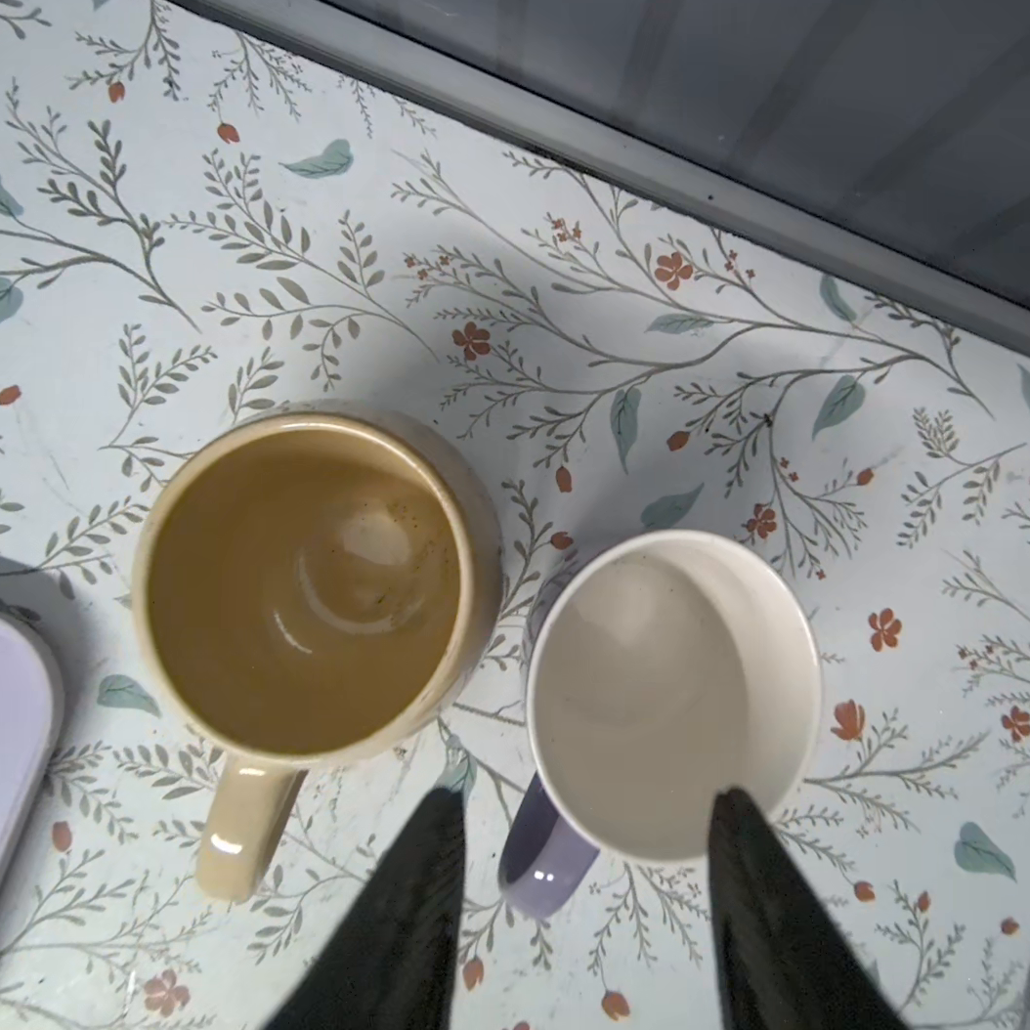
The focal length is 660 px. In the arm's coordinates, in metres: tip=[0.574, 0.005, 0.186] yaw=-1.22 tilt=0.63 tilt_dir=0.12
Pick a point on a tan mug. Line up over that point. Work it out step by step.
Tan mug: at (315, 600)
Going straight down, the gripper lands at: (532, 697)
Gap right in the picture ≈ -0.072 m
Gap up in the picture ≈ 0.021 m
Picture right, in the arm's axes = (cos(yaw), sin(yaw)) = (cos(-1.22), sin(-1.22)) = (0.344, -0.939)
Picture up, in the arm's axes = (-sin(yaw), cos(yaw)) = (0.939, 0.344)
Move = gap right × picture right + gap up × picture up = -0.072 × (0.344, -0.939) + 0.021 × (0.939, 0.344) = (-0.005, 0.075) m
Goal = tip + move = (0.574, 0.005) + (-0.005, 0.075) = (0.569, 0.080) m
Distance to move = √((-0.005)² + 0.075²) = 0.075 m
Lined up before the move (within 0.02 m)? 0.075 ≥ 0.02, so no
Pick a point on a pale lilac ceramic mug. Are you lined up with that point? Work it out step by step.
Pale lilac ceramic mug: at (672, 681)
Going straight down, the gripper lands at: (532, 697)
Gap right in the picture ≈ 0.065 m
Gap up in the picture ≈ -0.013 m, ignoring height (the point only appears above the landing spot because of the viewpoint)
Picture right, in the arm's axes = (cos(yaw), sin(yaw)) = (cos(-1.22), sin(-1.22)) = (0.344, -0.939)
Picture up, in the arm's axes = (-sin(yaw), cos(yaw)) = (0.939, 0.344)
Move = gap right × picture right + gap up × picture up = 0.065 × (0.344, -0.939) + (-0.013) × (0.939, 0.344) = (0.010, -0.066) m
Goal = tip + move = (0.574, 0.005) + (0.010, -0.066) = (0.584, -0.061) m
Distance to move = √(0.010² + (-0.066)²) = 0.067 m
Lined up (within 0.02 m)? 0.067 ≥ 0.02, so no
